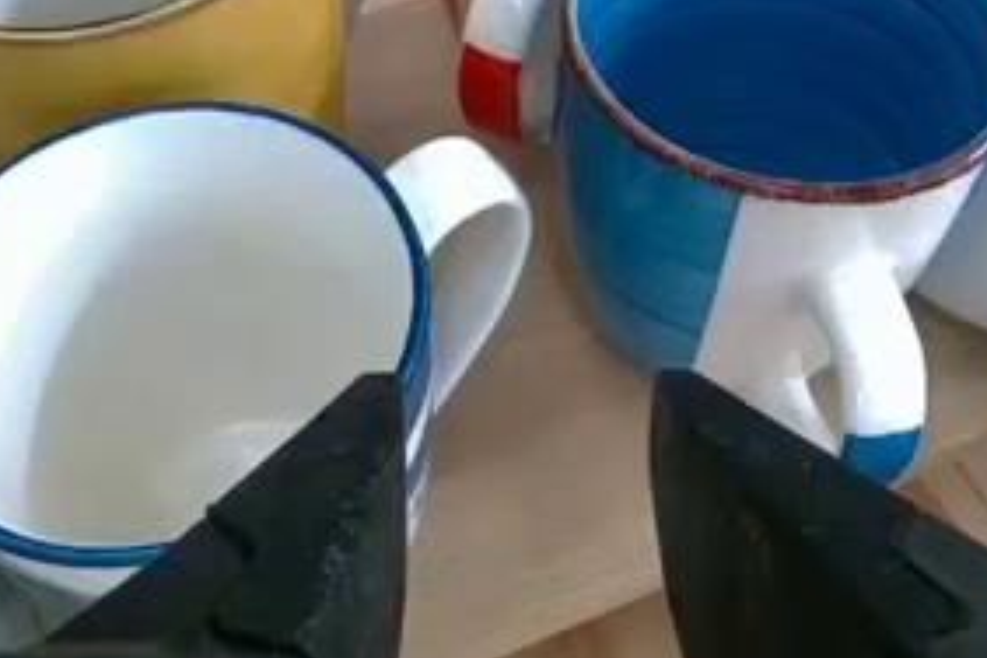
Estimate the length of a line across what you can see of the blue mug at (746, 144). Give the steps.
Real span ≈ 7.3 cm
Opposite edges: (560, 86), (961, 211)
Apparent span = √((961 − 560)² + (211 − 86)²) = 420 px
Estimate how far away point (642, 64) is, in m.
0.256
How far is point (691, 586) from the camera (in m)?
0.092
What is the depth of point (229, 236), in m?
0.201
